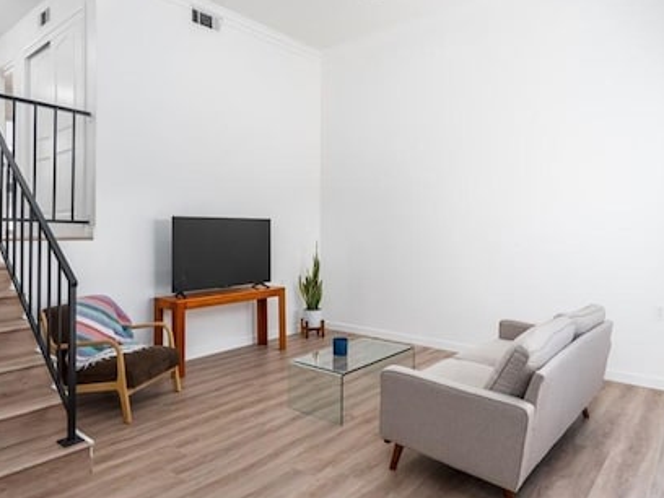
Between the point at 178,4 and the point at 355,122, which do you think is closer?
the point at 178,4

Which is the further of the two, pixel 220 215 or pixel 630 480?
pixel 220 215

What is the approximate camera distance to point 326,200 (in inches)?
241

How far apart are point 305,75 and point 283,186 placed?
4.80 feet

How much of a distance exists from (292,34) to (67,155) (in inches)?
113

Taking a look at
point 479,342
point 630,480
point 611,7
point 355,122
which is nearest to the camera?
point 630,480

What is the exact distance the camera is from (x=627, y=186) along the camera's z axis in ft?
13.2

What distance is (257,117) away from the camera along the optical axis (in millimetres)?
5368

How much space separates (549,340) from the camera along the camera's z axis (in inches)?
96.3

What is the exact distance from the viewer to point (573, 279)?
14.1 ft

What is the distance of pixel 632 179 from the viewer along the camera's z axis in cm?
399

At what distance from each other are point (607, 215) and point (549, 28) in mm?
1801

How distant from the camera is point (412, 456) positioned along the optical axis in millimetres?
2810

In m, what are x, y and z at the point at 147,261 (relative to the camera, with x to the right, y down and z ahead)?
(-1.75, 0.11, 4.41)

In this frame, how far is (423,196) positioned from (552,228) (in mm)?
1373

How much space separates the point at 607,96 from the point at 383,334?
10.7ft

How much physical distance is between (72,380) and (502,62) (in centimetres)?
451

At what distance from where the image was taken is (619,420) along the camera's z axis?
3.34 m

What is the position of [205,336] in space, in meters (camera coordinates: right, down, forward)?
(-1.32, 0.90, 4.89)

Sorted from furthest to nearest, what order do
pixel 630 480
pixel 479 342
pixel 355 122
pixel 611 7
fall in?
1. pixel 355 122
2. pixel 479 342
3. pixel 611 7
4. pixel 630 480

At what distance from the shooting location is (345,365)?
11.5 ft

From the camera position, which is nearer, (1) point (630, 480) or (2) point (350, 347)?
(1) point (630, 480)

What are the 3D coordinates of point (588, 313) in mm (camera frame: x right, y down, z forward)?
(1669, 415, 3140)
